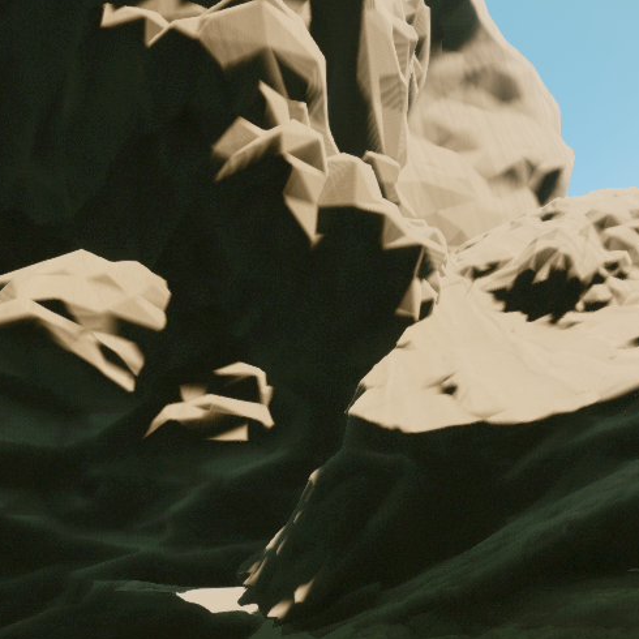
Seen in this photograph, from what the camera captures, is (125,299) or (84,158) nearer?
(125,299)

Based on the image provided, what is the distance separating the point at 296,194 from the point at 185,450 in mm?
7441

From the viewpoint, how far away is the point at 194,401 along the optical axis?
412 inches

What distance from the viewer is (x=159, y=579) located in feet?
46.5

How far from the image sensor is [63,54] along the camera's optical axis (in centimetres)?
1223

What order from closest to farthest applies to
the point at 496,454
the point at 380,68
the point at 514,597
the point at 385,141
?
the point at 496,454 < the point at 514,597 < the point at 380,68 < the point at 385,141

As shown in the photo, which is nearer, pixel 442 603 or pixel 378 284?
pixel 378 284

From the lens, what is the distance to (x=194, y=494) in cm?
1249

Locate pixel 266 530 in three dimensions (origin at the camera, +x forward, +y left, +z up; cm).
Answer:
(1270, 169, -674)

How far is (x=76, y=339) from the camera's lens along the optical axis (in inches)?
355

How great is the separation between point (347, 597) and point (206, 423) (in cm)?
506

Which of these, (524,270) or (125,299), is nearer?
(125,299)

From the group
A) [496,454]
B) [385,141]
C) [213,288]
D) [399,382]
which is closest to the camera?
[496,454]

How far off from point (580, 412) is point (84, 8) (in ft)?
51.4

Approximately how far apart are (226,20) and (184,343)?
867 cm

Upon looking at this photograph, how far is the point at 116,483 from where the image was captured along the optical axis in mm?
11338

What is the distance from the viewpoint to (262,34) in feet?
40.1

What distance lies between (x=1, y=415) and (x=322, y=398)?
8605 millimetres

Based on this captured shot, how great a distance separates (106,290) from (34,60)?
7820mm

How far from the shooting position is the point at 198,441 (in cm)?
1026

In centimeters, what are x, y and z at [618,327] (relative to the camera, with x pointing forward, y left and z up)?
(922, -640, -23)

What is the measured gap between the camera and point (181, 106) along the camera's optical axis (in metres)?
12.0

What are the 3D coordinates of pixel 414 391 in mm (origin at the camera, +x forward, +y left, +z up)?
(8943, -2017, -1591)
